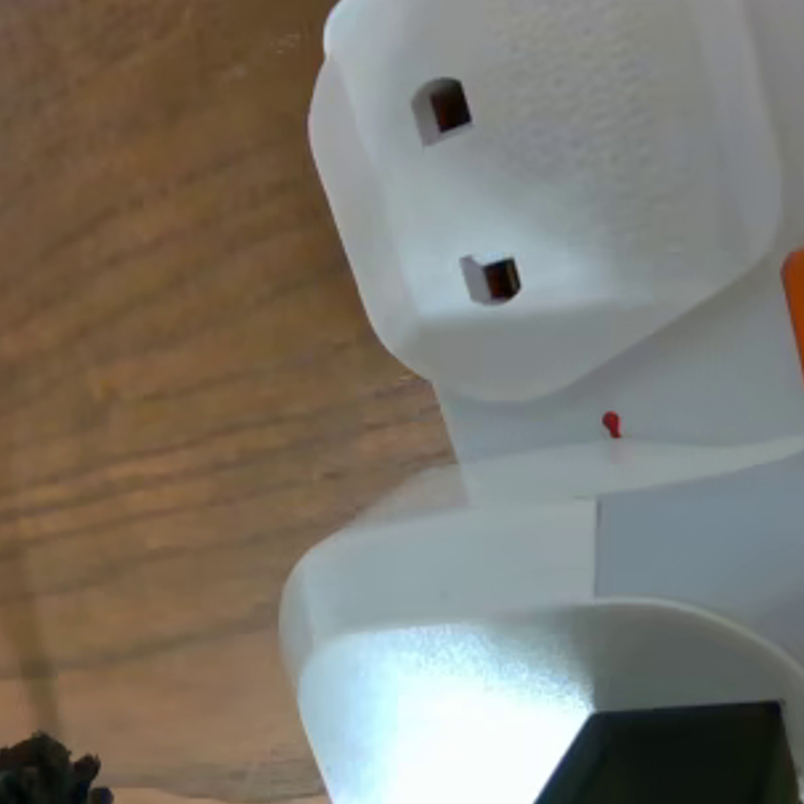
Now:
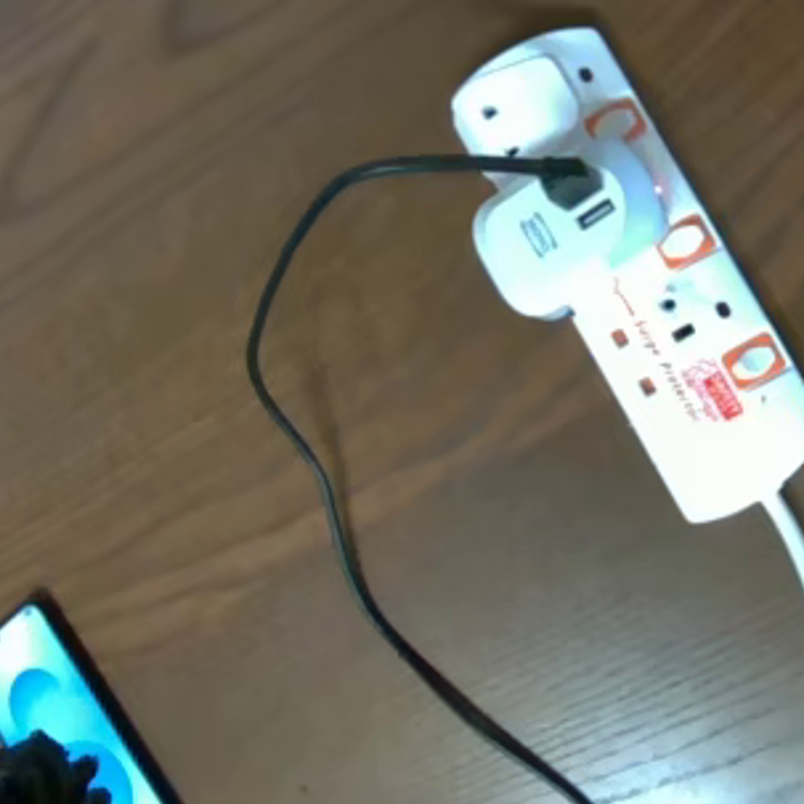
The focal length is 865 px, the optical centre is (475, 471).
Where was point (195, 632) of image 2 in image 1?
out of view
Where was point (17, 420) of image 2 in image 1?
out of view
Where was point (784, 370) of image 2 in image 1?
out of view
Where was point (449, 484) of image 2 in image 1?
out of view
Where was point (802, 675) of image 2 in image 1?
out of view
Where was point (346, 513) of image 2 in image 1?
out of view
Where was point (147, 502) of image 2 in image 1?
out of view
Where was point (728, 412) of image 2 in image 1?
out of view
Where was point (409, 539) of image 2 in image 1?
out of view
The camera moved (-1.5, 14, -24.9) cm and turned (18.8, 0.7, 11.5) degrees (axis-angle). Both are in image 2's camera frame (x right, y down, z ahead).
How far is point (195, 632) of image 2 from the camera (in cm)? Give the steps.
In image 1: out of view, so can't triangulate
Depth by eye: about 44.4 cm
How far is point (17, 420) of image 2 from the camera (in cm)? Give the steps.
In image 1: out of view, so can't triangulate
Depth by eye: about 46.6 cm
